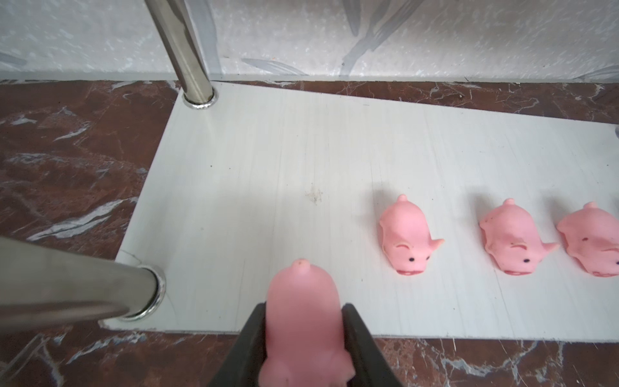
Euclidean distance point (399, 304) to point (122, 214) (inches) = 10
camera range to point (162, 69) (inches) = 12
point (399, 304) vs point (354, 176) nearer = point (399, 304)
